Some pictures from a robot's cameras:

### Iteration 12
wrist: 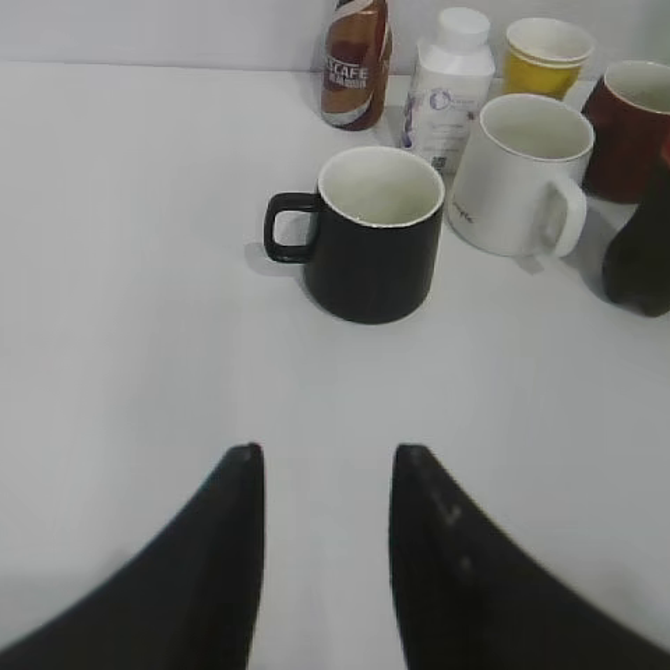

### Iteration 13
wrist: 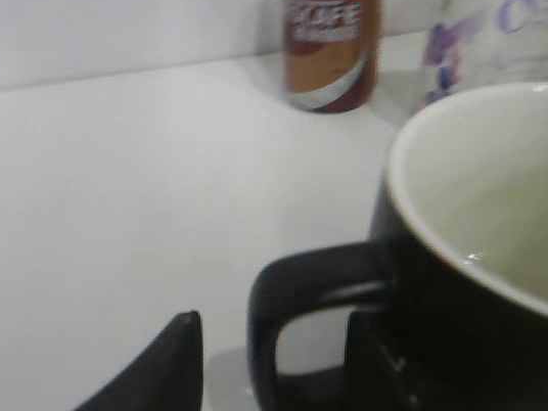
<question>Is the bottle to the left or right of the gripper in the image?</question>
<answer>Right.</answer>
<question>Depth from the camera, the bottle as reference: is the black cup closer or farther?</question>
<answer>Closer.</answer>
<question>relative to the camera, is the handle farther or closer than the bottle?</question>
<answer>Closer.</answer>
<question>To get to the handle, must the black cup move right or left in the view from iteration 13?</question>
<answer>Left.</answer>
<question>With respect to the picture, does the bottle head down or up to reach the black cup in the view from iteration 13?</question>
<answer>Down.</answer>
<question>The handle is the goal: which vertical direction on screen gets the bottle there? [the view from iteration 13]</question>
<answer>Down.</answer>
